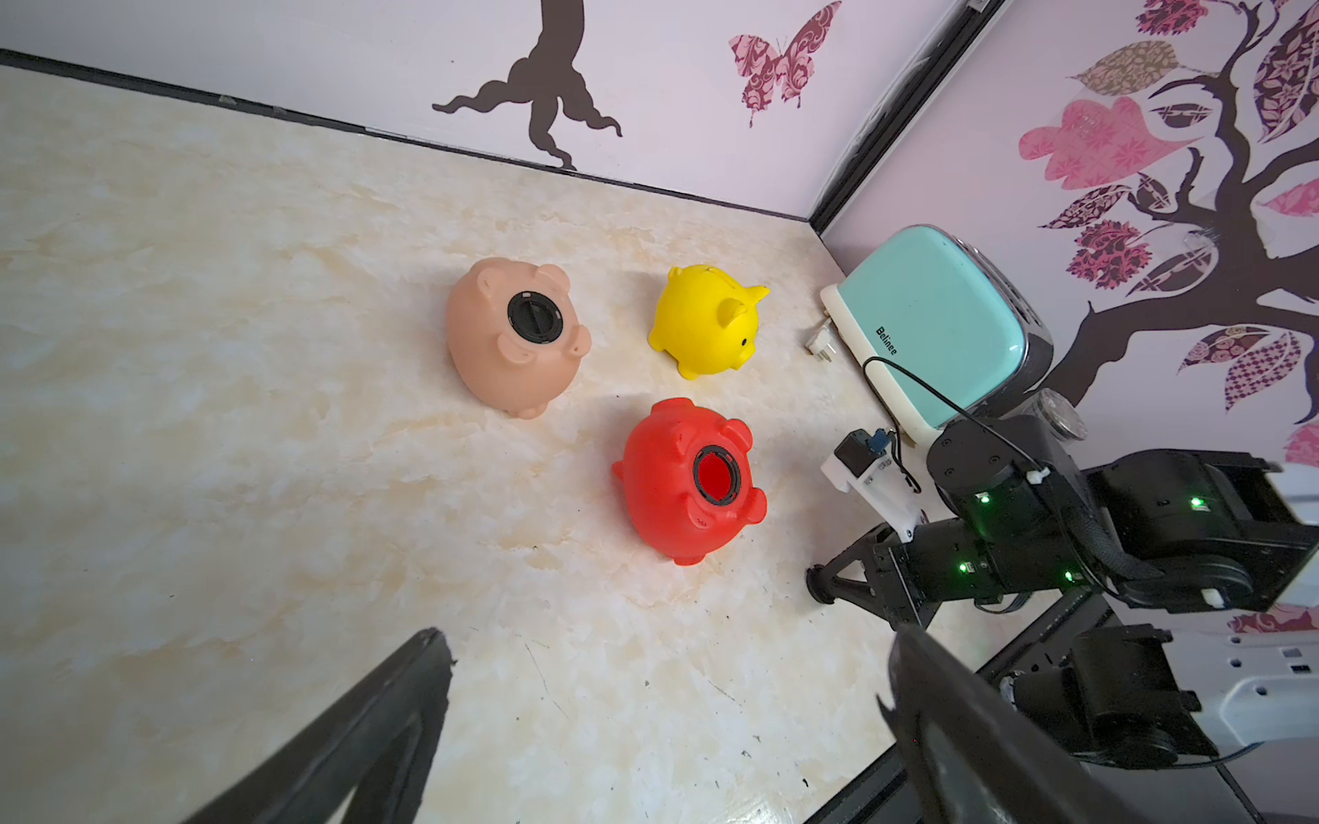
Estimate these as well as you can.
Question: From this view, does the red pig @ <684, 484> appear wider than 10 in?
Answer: no

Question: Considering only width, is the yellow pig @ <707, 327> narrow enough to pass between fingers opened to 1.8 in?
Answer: no

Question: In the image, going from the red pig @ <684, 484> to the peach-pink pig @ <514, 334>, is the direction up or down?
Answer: up

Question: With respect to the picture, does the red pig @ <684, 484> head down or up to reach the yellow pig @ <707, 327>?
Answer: up

